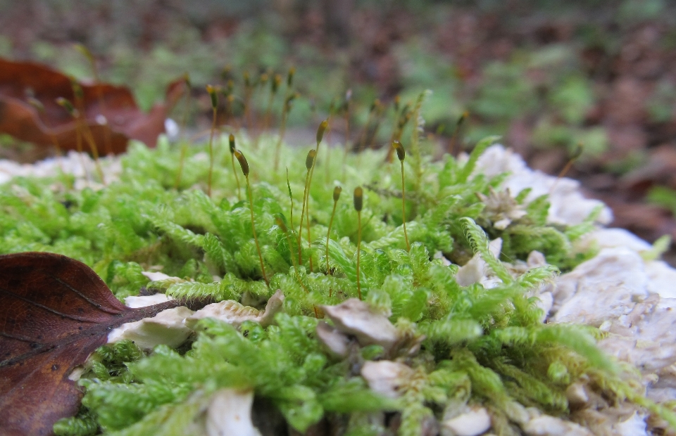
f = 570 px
What's your best estimate of how long the brown seta stalk at (309, 183) is? Use m. Roughly is fine. Leave out the unit.
0.02
Can you tell how far the brown seta stalk at (309, 183) is from the camera? Use m. Roughly is fine. Leave out the unit.
0.08
